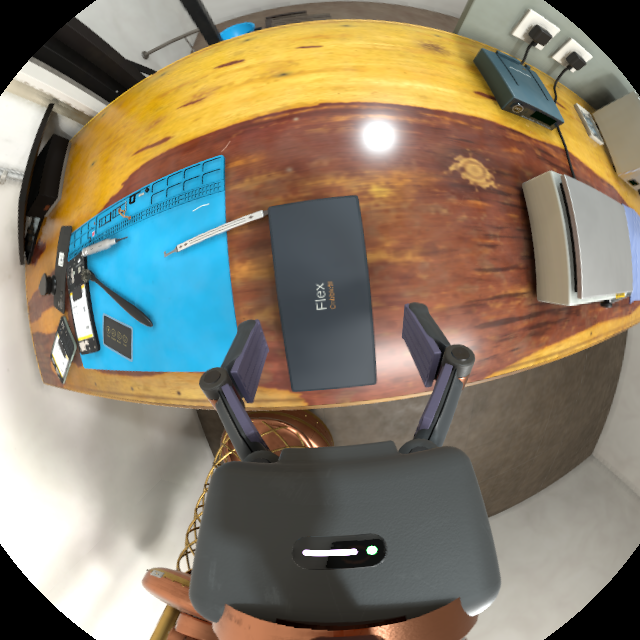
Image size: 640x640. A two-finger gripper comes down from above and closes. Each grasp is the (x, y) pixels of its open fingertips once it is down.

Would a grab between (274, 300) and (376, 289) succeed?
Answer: Yes

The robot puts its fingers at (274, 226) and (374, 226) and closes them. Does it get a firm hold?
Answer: No

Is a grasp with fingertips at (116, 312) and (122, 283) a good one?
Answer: Yes

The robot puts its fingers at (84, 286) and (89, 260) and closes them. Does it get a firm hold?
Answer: No

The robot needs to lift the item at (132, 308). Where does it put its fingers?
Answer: [[113, 305], [117, 284]]

